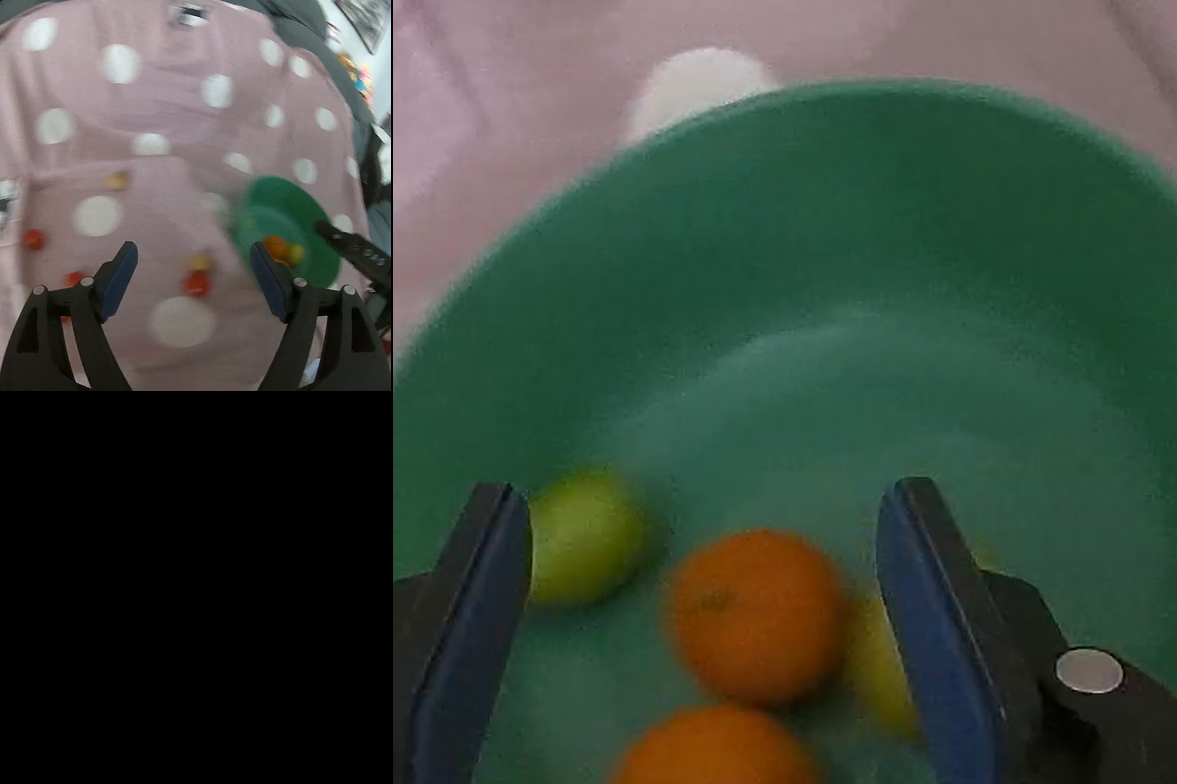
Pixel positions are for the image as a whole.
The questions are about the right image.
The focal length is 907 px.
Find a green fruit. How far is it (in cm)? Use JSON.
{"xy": [589, 535], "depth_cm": 22.5}
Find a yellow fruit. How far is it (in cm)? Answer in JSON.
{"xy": [874, 673], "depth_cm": 17.6}
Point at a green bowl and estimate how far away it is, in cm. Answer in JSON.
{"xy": [863, 121], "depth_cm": 21.8}
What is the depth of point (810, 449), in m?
0.241
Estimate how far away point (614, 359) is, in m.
0.254
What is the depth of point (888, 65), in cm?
34.8
